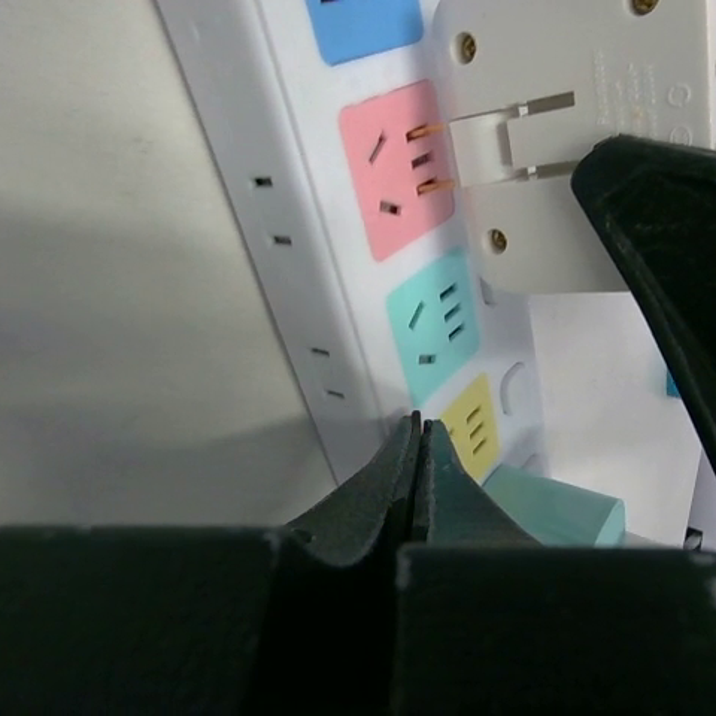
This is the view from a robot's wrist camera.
Prompt: How far are the tips of the gripper jaws from the white rectangular plastic plug?
Response: Around 8.5 centimetres

Prompt: How far forward must the end effector still travel before its fingertips draw level with the white plastic power strip @ 264,90?
Response: Around 2.6 centimetres

Prompt: In order to align with the white plastic power strip @ 264,90, should the arm translate left or right?
Response: Left

